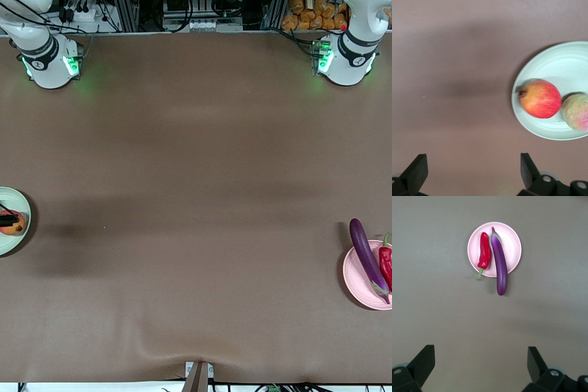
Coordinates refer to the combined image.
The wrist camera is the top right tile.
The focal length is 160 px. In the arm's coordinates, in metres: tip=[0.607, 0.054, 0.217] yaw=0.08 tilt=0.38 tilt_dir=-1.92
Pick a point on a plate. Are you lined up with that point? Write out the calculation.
Plate: at (581, 61)
Spot straight below the gripper: (494, 81)
Offset right in the picture ≈ 0.173 m
Offset up in the picture ≈ 0.053 m
Picture right, in the arm's axes = (cos(yaw), sin(yaw)) = (cos(0.08), sin(0.08)) = (0.997, 0.080)
Picture up, in the arm's axes = (-sin(yaw), cos(yaw)) = (-0.080, 0.997)
Move = offset right × picture right + offset up × picture up = 0.173 × (0.997, 0.080) + 0.053 × (-0.080, 0.997) = (0.168, 0.067) m
Target = tip + move = (0.607, 0.054) + (0.168, 0.067) = (0.775, 0.121) m
Length of the move = √(0.168² + 0.067²) = 0.181 m
Lined up (within 0.02 m)? 0.181 ≥ 0.02, so no
